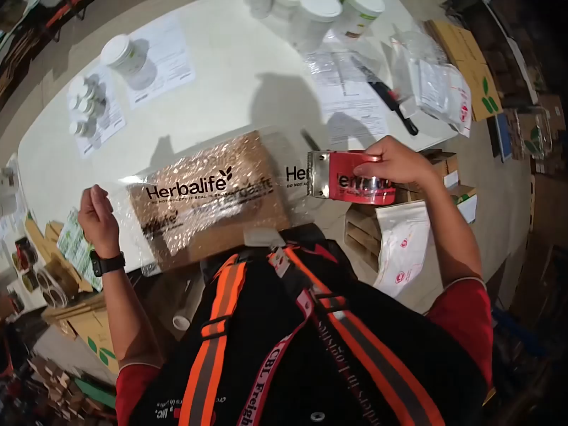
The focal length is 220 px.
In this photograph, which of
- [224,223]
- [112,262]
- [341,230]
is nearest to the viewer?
[112,262]

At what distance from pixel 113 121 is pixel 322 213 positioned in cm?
129.3

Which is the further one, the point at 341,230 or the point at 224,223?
the point at 341,230

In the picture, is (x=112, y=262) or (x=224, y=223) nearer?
(x=112, y=262)

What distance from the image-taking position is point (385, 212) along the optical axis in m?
0.96

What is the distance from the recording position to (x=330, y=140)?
1.880 feet

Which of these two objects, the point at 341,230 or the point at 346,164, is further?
the point at 341,230

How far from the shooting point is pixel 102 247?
236 millimetres

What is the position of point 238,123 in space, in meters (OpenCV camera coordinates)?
(-0.114, -0.233, 0.526)

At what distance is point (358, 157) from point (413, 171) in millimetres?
91

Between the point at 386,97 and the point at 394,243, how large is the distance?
636mm

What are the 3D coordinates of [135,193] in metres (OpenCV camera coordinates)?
(-0.330, -0.045, 0.407)

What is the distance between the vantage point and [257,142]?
432 mm

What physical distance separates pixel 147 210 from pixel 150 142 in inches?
8.58

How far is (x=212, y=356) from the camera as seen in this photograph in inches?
7.47

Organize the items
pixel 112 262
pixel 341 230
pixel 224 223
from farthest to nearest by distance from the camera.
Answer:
pixel 341 230, pixel 224 223, pixel 112 262

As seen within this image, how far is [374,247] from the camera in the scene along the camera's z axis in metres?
1.06

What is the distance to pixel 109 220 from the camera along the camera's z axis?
0.811ft

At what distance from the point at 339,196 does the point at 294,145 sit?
0.26m

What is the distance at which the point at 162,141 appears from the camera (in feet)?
1.64

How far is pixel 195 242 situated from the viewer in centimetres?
44.8

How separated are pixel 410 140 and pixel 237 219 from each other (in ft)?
2.04

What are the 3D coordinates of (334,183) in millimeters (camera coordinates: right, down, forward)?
(83, -48, 347)
